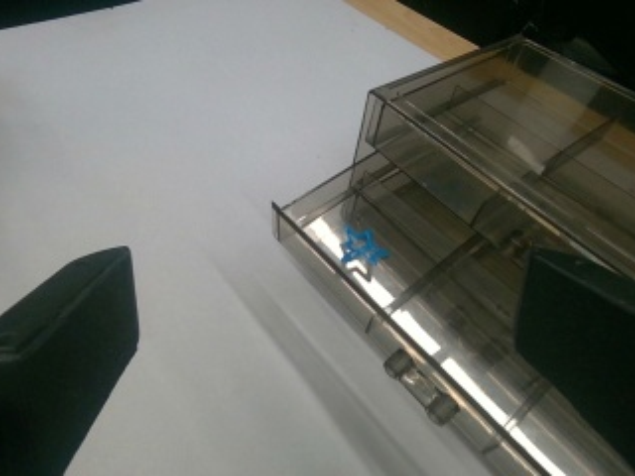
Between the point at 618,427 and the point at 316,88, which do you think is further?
the point at 316,88

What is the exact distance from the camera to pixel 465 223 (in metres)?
0.240

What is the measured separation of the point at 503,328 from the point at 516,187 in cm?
7.5

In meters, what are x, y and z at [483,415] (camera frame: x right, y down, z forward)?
(0.064, 0.070, 0.174)

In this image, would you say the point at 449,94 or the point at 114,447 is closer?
the point at 114,447

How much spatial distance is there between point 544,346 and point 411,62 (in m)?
0.424

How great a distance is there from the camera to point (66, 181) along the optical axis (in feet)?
1.004

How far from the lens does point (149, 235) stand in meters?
0.285

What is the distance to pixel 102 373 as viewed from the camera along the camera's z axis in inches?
2.93

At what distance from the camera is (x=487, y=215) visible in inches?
8.30

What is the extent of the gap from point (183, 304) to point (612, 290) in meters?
0.224

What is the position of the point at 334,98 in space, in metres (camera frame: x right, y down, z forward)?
(0.015, -0.130, 0.404)

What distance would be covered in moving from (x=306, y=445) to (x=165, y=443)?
7.0 cm

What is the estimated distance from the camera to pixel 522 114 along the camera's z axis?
273mm

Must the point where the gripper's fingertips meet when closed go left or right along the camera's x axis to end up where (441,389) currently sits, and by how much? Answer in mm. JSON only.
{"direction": "right", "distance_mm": 53}

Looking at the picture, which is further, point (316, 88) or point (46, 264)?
point (316, 88)

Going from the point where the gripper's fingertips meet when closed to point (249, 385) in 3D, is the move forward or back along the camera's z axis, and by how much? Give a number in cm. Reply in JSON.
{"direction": "forward", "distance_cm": 11.8}

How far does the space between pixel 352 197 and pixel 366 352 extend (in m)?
0.090

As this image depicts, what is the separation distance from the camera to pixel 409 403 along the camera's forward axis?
23.6cm

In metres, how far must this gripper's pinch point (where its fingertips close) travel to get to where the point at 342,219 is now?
0.145

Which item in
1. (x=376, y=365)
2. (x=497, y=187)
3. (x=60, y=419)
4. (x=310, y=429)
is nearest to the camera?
(x=60, y=419)

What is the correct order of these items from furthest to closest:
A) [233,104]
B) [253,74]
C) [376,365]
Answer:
[253,74] > [233,104] > [376,365]

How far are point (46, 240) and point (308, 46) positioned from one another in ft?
1.069

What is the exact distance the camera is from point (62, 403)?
6.3 cm

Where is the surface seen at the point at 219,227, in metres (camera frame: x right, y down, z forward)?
(-0.069, -0.008, 0.295)

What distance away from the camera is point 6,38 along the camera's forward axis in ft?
1.367

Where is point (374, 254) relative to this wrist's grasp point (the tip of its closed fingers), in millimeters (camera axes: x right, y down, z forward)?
(33, 3, 135)
